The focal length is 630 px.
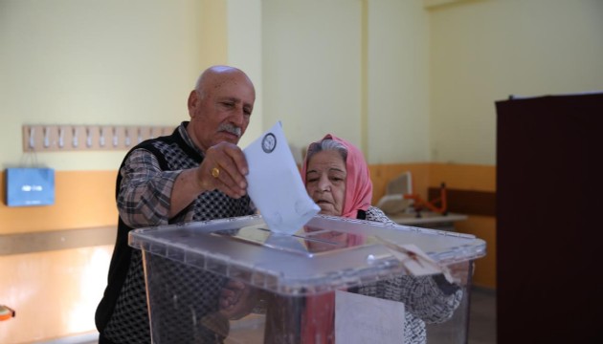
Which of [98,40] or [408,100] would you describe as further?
[408,100]

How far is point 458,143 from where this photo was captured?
6.45 metres

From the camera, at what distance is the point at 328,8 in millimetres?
5727

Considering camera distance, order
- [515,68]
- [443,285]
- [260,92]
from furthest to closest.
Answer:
[515,68], [260,92], [443,285]

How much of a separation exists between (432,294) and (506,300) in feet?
8.22

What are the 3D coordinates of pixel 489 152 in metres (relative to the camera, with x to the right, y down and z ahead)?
(1.82, -0.19, 6.13)

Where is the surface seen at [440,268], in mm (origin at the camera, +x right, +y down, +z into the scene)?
(238, 164, 1081)

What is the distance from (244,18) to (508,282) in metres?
2.63

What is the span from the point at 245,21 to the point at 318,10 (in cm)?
115

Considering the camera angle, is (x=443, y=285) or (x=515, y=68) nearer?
(x=443, y=285)

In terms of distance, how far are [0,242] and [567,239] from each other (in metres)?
3.25

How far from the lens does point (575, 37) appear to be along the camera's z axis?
18.1ft

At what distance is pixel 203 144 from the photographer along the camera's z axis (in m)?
1.85

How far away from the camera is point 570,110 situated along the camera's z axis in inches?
126

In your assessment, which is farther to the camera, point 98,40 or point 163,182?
point 98,40

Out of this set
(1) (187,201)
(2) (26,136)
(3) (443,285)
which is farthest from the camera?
(2) (26,136)

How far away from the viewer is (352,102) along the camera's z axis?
6.02m

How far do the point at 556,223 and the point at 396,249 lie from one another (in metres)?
2.49

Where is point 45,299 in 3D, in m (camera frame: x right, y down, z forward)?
(-1.65, 0.83, 4.09)

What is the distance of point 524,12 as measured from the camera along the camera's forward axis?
5828mm

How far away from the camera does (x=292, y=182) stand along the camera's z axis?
3.61 ft

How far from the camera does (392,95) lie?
6340 millimetres

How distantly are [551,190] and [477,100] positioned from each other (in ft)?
10.2
